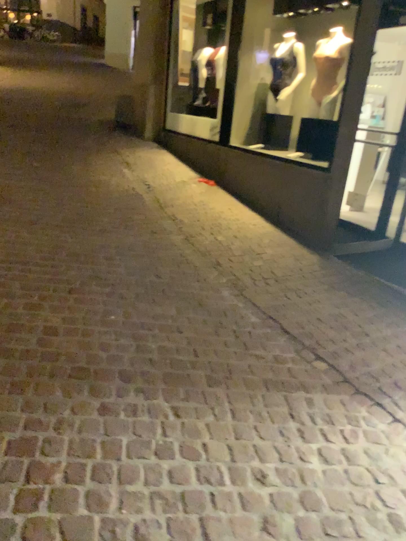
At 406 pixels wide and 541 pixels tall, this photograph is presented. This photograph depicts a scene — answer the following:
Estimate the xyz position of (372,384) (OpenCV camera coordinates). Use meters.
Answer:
(0.93, 0.65, 2.42)

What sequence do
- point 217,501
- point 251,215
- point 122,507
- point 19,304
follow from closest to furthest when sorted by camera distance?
1. point 122,507
2. point 217,501
3. point 19,304
4. point 251,215

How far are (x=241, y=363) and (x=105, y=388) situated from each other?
29.7 inches

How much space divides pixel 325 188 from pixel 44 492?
3.37m

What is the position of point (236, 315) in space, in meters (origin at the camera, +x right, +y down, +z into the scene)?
(0.22, 0.32, 2.85)

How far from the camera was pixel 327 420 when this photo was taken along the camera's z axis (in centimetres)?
209

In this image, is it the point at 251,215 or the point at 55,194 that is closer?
the point at 55,194

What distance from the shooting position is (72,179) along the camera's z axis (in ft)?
15.5

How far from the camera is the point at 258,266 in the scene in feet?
11.7

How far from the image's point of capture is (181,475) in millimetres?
1628

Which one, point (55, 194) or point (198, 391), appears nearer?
point (198, 391)

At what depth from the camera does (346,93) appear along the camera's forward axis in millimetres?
3689

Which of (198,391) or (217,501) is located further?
(198,391)

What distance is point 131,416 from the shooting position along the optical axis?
1.84 metres

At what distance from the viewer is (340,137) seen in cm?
378

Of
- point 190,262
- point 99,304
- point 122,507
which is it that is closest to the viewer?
point 122,507

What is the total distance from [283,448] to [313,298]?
1.51m

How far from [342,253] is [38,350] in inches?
112

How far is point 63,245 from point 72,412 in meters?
1.71

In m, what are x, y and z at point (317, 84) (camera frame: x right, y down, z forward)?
(1.18, -1.85, 4.55)

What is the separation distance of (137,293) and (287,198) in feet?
7.48

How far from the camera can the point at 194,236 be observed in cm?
394

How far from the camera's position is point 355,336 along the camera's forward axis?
9.27 ft
